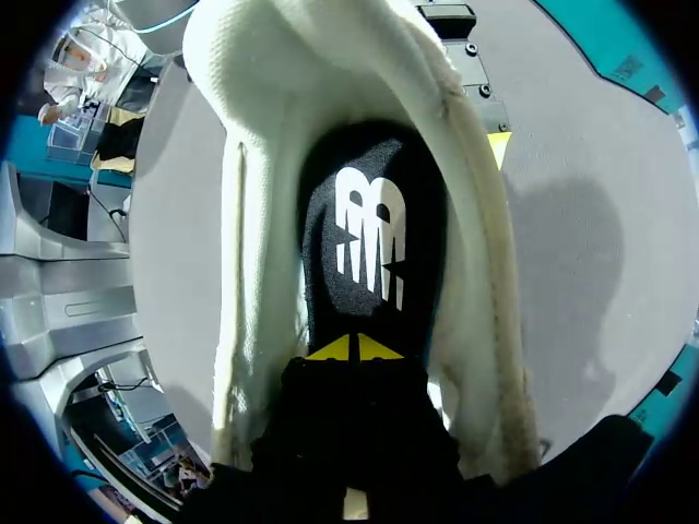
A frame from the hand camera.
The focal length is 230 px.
**is the camera less than 26 centimeters away from pixel 209,166
Answer yes or no.**
Yes.

**How far is pixel 175,340 from me, looking through this camera, in cm?**
About 18.7 centimeters.

**depth of pixel 201,180
Report lengths in cm.**
About 17.0 centimeters.

